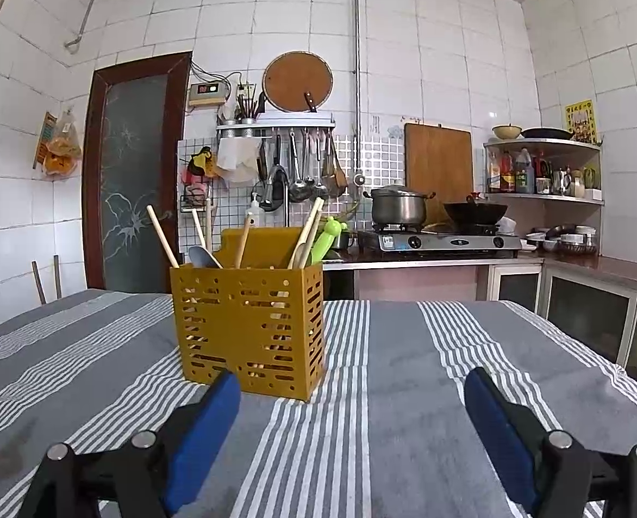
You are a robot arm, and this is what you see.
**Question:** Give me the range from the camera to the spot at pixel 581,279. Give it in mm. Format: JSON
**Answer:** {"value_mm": 1033}

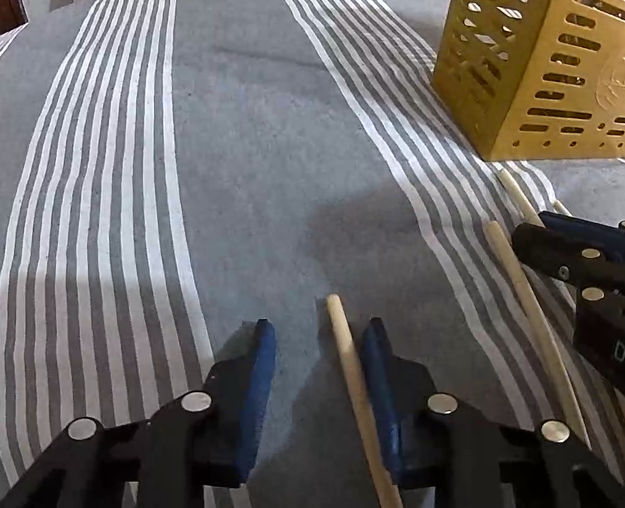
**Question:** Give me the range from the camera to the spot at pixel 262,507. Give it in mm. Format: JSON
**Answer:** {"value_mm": 91}

